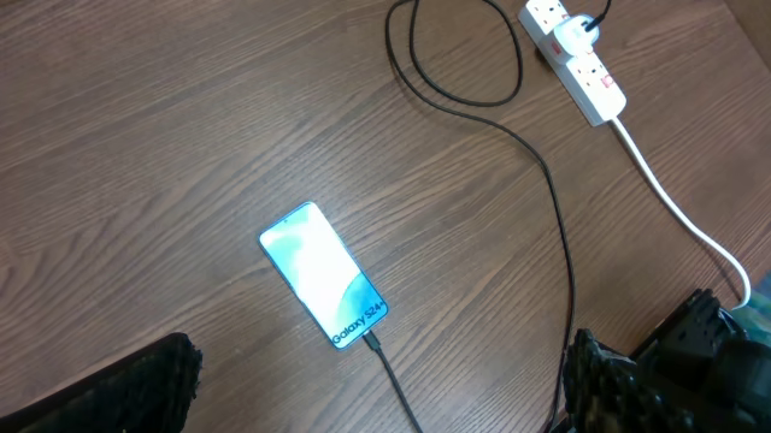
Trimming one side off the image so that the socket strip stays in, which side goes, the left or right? Left
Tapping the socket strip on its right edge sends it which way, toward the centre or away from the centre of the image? Toward the centre
